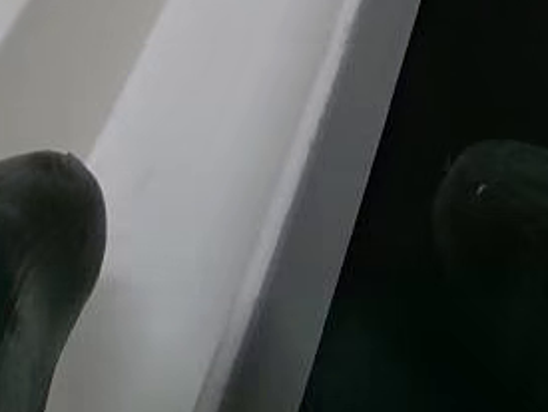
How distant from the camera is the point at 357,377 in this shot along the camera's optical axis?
0.382 ft

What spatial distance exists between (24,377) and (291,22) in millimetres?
108

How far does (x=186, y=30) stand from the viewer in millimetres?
165

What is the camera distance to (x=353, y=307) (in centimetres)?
12.5

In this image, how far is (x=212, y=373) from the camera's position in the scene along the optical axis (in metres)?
0.10

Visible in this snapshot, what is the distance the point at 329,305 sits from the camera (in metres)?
0.12

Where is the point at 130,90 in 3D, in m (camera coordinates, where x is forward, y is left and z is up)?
(0.156, 0.028, 0.023)

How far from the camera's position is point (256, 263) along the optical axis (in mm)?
104

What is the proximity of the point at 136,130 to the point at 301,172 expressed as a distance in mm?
54

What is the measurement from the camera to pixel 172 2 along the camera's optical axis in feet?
0.55

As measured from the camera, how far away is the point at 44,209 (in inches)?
3.14

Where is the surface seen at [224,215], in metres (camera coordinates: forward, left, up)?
(0.136, 0.009, -0.002)

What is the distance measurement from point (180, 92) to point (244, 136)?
0.71 inches

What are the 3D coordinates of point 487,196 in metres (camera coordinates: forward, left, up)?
(0.090, -0.023, 0.001)

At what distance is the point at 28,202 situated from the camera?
7.8 centimetres
